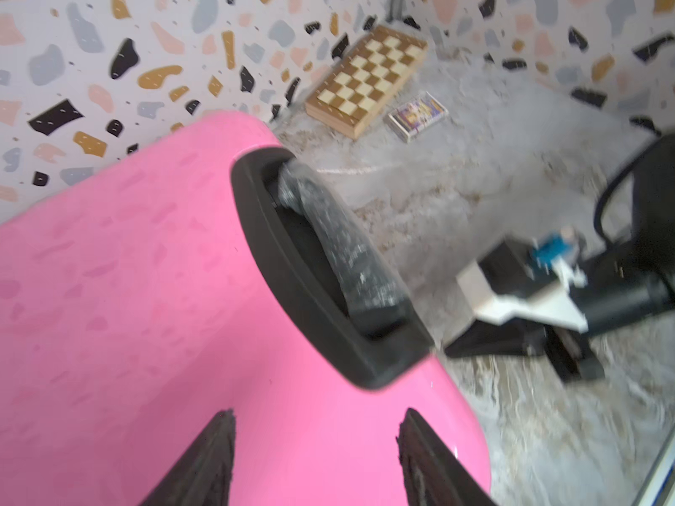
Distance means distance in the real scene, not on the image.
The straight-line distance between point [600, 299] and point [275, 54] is 584 mm.
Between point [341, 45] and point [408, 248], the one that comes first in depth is point [408, 248].
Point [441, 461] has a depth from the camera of 69 mm.
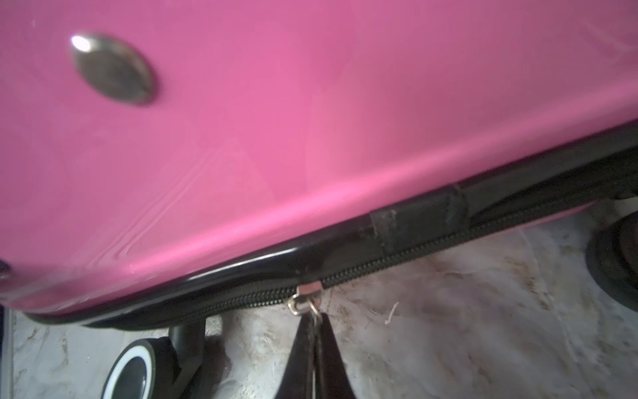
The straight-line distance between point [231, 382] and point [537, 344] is 215 mm.
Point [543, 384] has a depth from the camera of 132 mm.
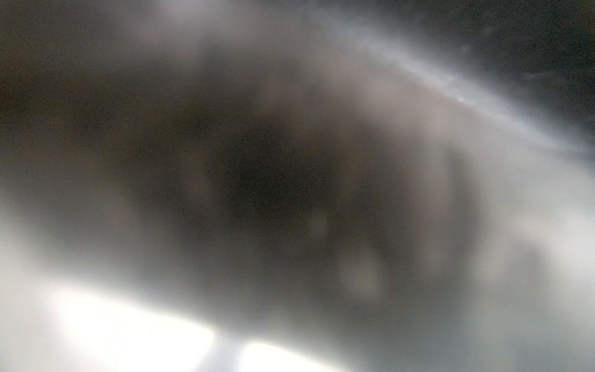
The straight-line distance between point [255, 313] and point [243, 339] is 114 mm.
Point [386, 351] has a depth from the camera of 195 mm.
